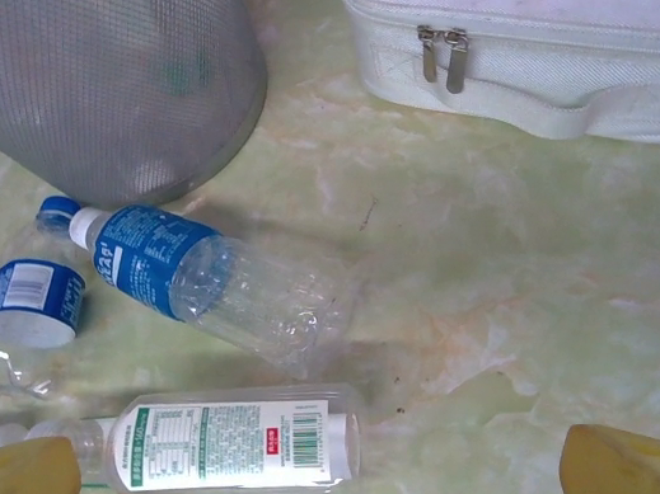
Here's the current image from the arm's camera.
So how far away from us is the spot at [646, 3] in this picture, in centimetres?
26.6 centimetres
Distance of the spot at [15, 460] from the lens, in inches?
3.0 inches
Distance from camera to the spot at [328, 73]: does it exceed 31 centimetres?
yes
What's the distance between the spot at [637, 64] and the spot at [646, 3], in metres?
0.030 metres
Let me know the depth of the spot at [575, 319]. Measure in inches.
11.7 inches
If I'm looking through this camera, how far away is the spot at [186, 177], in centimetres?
37.4 centimetres
